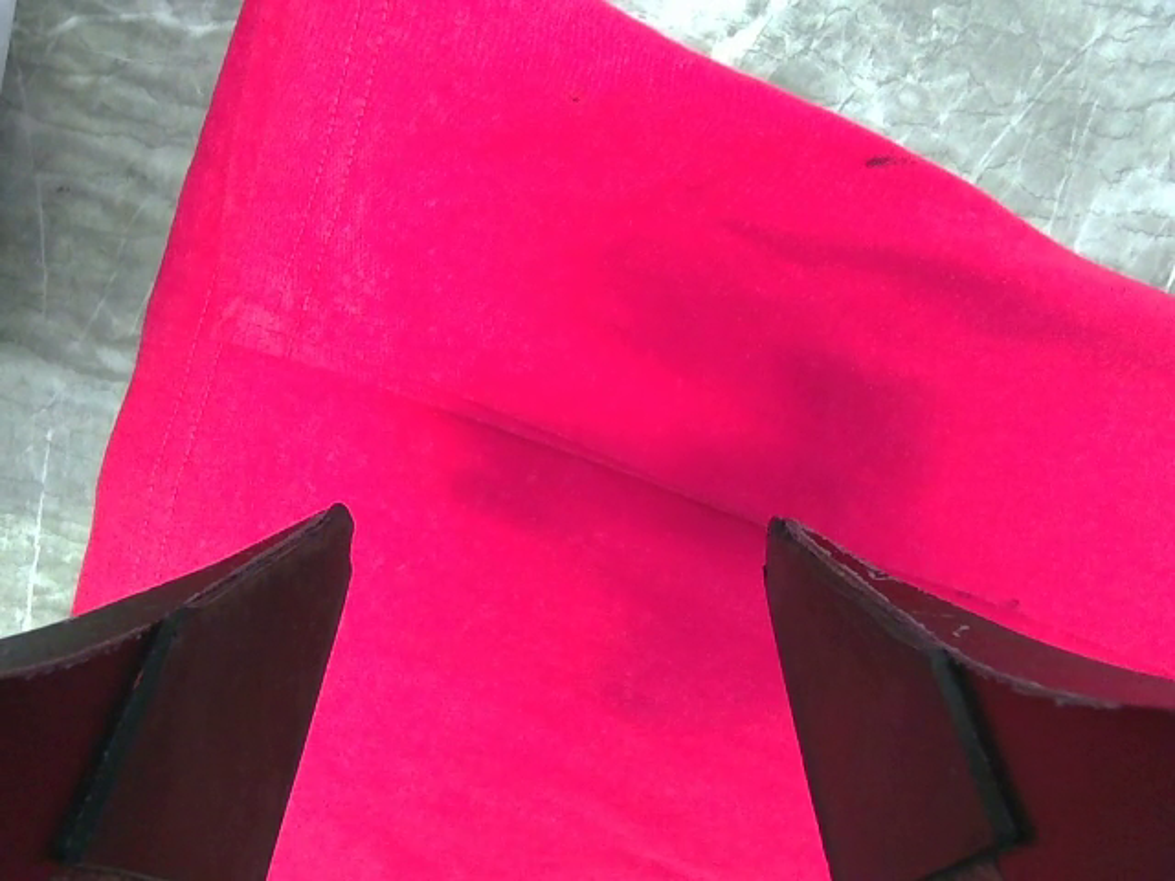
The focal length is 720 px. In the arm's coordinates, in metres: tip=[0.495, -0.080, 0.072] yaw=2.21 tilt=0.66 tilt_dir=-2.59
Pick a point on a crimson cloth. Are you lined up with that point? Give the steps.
Crimson cloth: pixel (524, 285)
Where the gripper would land if it went straight down: (552, 467)
Gap right in the picture ≈ -0.008 m
Gap up in the picture ≈ 0.050 m
Picture right, in the arm's axes = (cos(yaw), sin(yaw)) = (cos(2.21), sin(2.21)) = (-0.597, 0.803)
Picture up, in the arm's axes = (-sin(yaw), cos(yaw)) = (-0.803, -0.597)
Move = gap right × picture right + gap up × picture up = -0.008 × (-0.597, 0.803) + 0.050 × (-0.803, -0.597) = (-0.035, -0.036) m
Goal = tip + move = (0.495, -0.080) + (-0.035, -0.036) = (0.460, -0.116) m
Length of the move = √((-0.035)² + (-0.036)²) = 0.050 m
Lined up (within 0.02 m)? 0.050 ≥ 0.02, so no
